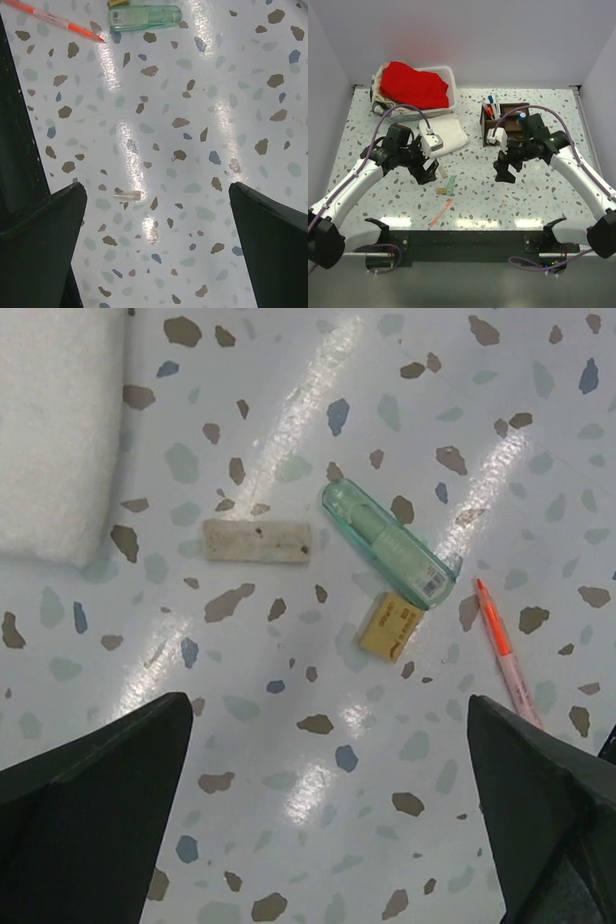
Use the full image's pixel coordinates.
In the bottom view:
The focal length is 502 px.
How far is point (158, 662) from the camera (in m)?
0.264
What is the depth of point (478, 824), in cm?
29.4
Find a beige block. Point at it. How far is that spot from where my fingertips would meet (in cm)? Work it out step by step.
Where the fingertips would meet: at (326, 702), depth ≈ 14.8 cm
Beige block: at (256, 541), depth ≈ 25.4 cm
Ahead = object depth - fingertip depth = 25.4 - 14.8 = 10.6 cm
Right of the fingertips ≈ -4.1 cm
Down from the fingertips ≈ -6.5 cm
Straight-line distance = √(ahead² + right² + down²) = √(10.6² + (-4.1)² + (-6.5)²) = 13.1 cm
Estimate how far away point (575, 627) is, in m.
0.292
